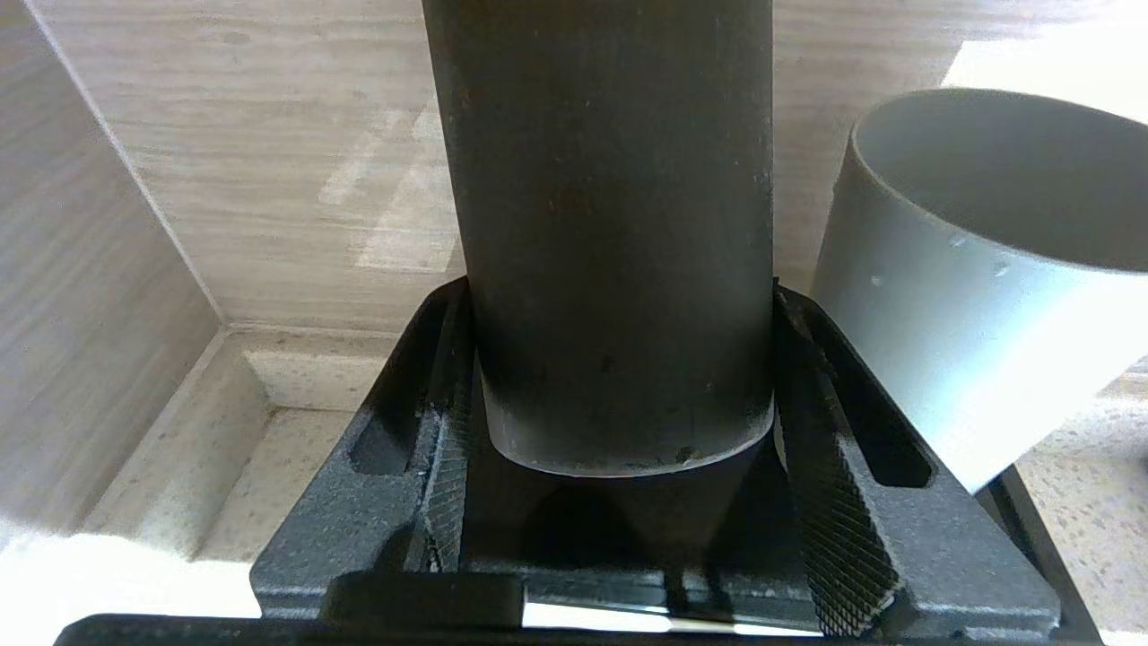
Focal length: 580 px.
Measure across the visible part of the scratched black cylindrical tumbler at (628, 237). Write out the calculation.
Real span ≈ 6.1 cm
Edges: (462, 238), (771, 237)
Apparent span = √((771 - 462)² + (238 - 237)²) = 309 px
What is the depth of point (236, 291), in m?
0.252
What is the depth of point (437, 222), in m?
0.221
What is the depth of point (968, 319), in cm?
11.3
